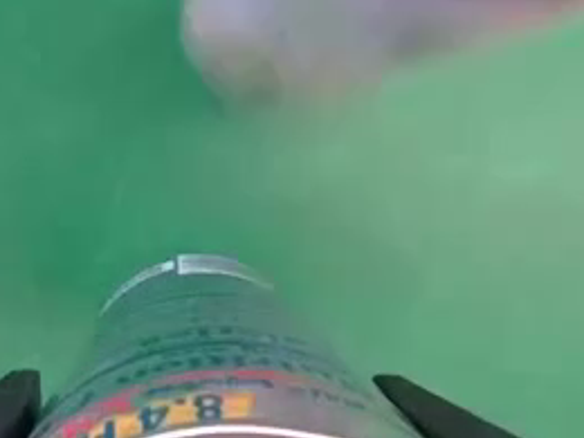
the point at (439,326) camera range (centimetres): 25
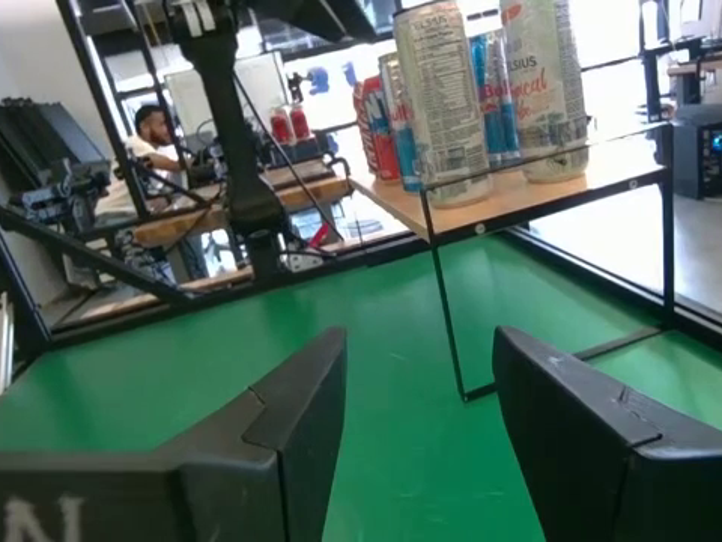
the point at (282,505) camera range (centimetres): 6
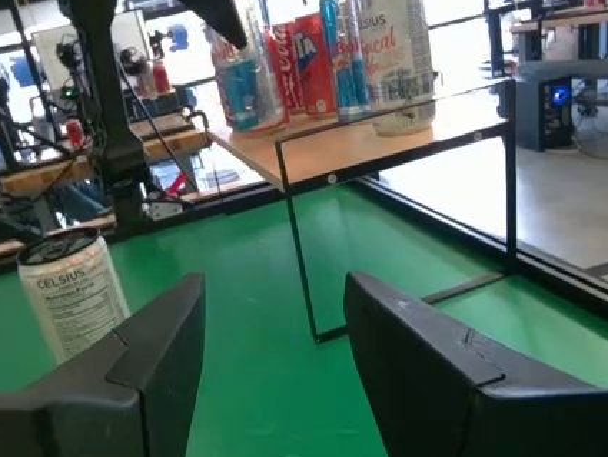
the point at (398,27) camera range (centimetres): 41
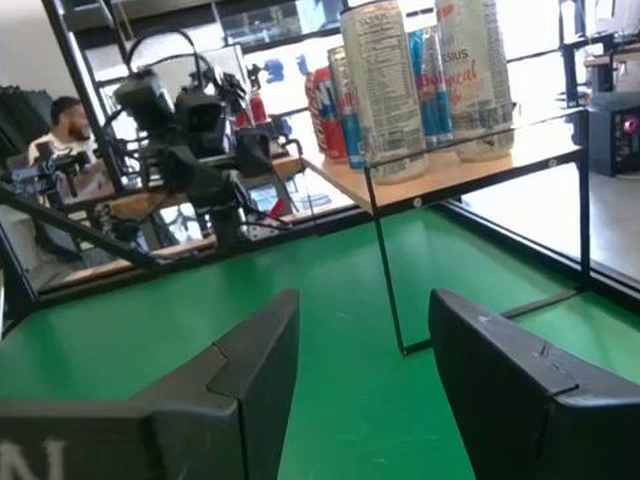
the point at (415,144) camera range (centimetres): 42
